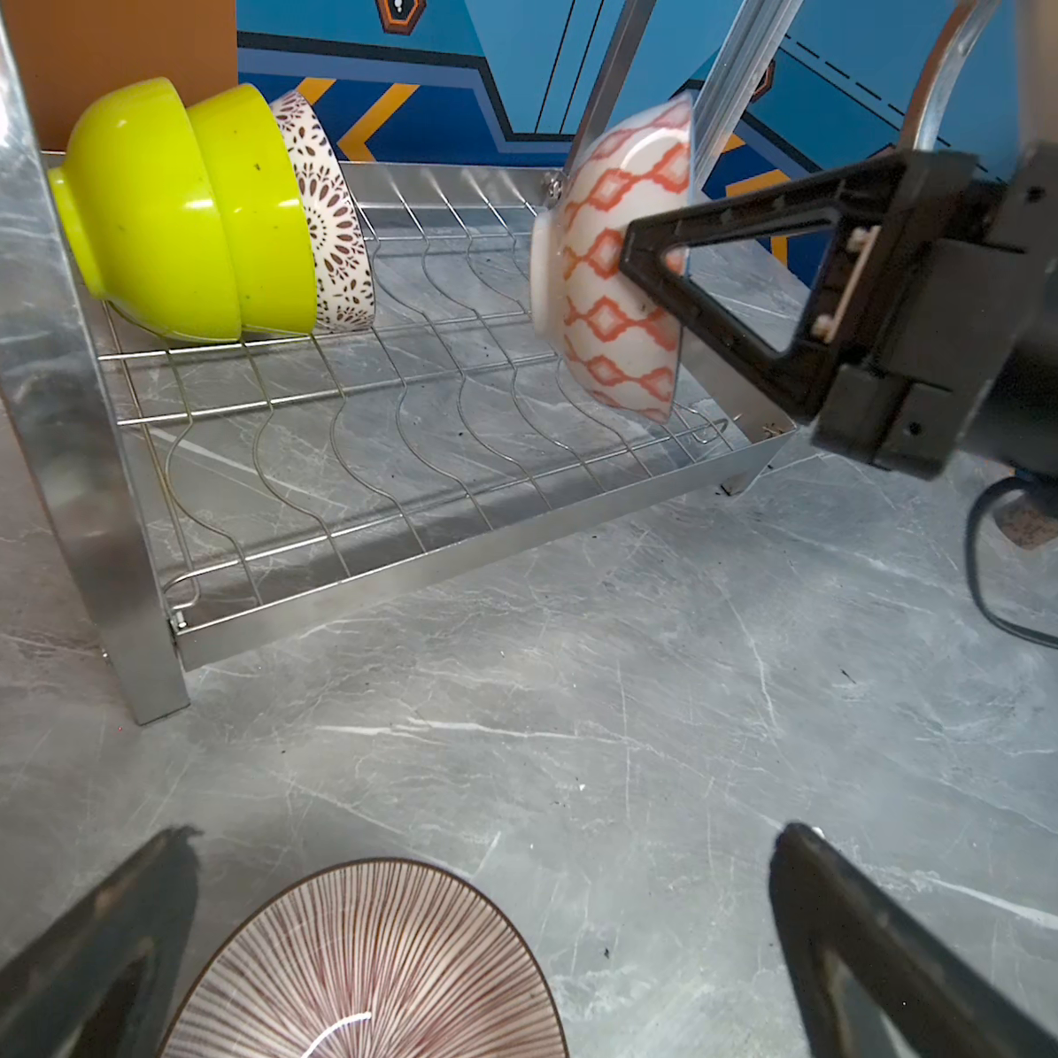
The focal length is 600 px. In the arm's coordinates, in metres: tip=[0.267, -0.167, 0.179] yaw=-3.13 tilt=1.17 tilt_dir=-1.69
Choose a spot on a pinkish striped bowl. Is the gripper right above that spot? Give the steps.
Pinkish striped bowl: at (374, 966)
Where the gripper would land: (370, 948)
Gap right in the picture ≈ 0.003 m
Gap up in the picture ≈ -0.004 m
Picture right, in the arm's axes = (cos(yaw), sin(yaw)) = (cos(-3.13), sin(-3.13)) = (-1.000, -0.012)
Picture up, in the arm's axes = (-sin(yaw), cos(yaw)) = (0.012, -1.000)
Move = gap right × picture right + gap up × picture up = 0.003 × (-1.000, -0.012) + (-0.004) × (0.012, -1.000) = (-0.003, 0.004) m
New position = tip + move = (0.267, -0.167) + (-0.003, 0.004) = (0.264, -0.163) m
Length of the move = √((-0.003)² + 0.004²) = 0.005 m
Lined up (within 0.02 m)? 0.005 < 0.02, so yes
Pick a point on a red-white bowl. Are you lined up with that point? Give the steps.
Red-white bowl: at (613, 266)
Where the gripper would land: (370, 948)
Gap right in the picture ≈ 0.045 m
Gap up in the picture ≈ 0.177 m
Picture right, in the arm's axes = (cos(yaw), sin(yaw)) = (cos(-3.13), sin(-3.13)) = (-1.000, -0.012)
Picture up, in the arm's axes = (-sin(yaw), cos(yaw)) = (0.012, -1.000)
Move = gap right × picture right + gap up × picture up = 0.045 × (-1.000, -0.012) + 0.177 × (0.012, -1.000) = (-0.043, -0.178) m
New position = tip + move = (0.267, -0.167) + (-0.043, -0.178) = (0.224, -0.345) m
Length of the move = √((-0.043)² + (-0.178)²) = 0.183 m
Lined up (within 0.02 m)? 0.183 ≥ 0.02, so no
